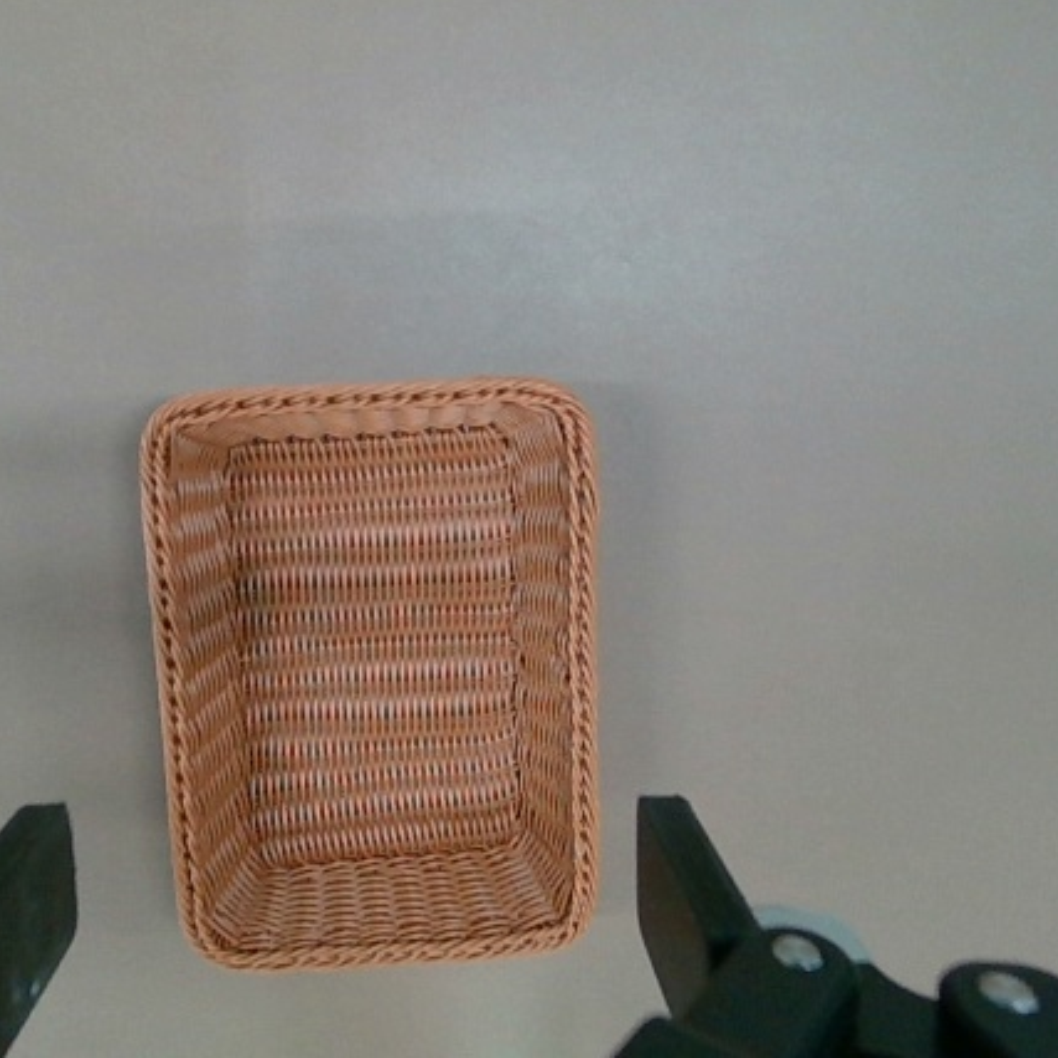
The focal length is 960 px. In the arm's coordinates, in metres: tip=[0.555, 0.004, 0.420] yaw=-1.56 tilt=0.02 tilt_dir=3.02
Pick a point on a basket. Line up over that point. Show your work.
Basket: pixel (377, 662)
Spot straight below the gripper: (396, 473)
Gap right in the picture: about -0.013 m
Gap up in the picture: about -0.117 m
Picture right, in the arm's axes = (cos(yaw), sin(yaw)) = (cos(-1.56), sin(-1.56)) = (0.011, -1.000)
Picture up, in the arm's axes = (-sin(yaw), cos(yaw)) = (1.000, 0.011)
Move = gap right * picture right + gap up * picture up = -0.013 * (0.011, -1.000) + (-0.117) * (1.000, 0.011) = (-0.117, 0.012) m
New position = tip + move = (0.555, 0.004) + (-0.117, 0.012) = (0.438, 0.016) m
Length of the move = sqrt((-0.117)^2 + 0.012^2) = 0.118 m
Lined up already (within 0.02 m)? 0.118 >= 0.02, so no
